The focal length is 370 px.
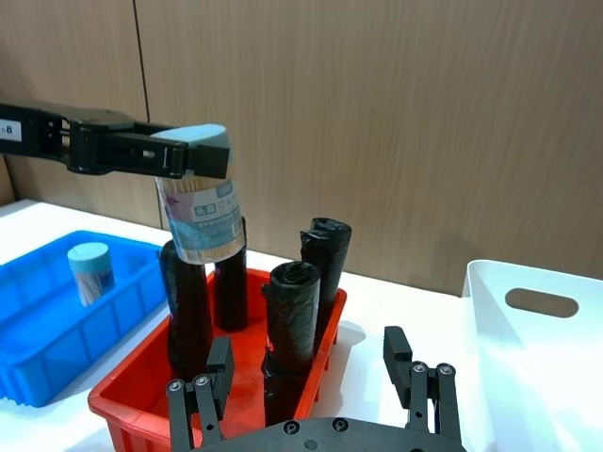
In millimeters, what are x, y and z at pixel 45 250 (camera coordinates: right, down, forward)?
(-355, 34, 513)

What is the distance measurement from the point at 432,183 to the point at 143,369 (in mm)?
431

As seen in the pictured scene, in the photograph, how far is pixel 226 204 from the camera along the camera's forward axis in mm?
233

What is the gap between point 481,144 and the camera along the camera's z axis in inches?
19.15

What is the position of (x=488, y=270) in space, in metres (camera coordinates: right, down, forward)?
(0.233, 0.055, 0.456)

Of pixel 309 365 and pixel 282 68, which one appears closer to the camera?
pixel 309 365

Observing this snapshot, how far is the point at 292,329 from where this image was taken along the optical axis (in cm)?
31.8

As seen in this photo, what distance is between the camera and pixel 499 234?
0.526m

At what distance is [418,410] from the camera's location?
0.121 metres

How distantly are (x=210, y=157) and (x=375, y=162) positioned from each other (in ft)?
1.248

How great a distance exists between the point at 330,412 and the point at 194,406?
288mm

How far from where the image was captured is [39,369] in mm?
351

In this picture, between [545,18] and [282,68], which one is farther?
[282,68]

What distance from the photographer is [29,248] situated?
65.6cm

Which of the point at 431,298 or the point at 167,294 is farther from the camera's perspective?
the point at 431,298

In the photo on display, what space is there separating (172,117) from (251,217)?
8.61 inches

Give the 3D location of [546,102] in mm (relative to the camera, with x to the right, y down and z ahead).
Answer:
(297, -150, 442)

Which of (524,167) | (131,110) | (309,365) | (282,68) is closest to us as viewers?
(309,365)

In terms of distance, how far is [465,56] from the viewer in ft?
1.489

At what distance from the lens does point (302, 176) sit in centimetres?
59.5

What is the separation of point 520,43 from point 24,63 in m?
0.833

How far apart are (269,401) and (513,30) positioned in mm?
486

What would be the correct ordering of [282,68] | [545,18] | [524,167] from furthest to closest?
[282,68]
[524,167]
[545,18]
